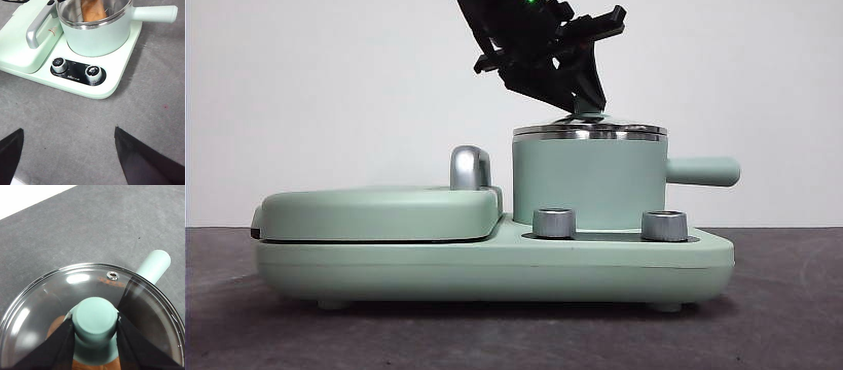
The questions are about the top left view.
(1) Give the straight-line distance between the orange-brown potato seen at (94, 9) and the tool tip. Reply in plain English.
Solution: Roughly 313 millimetres.
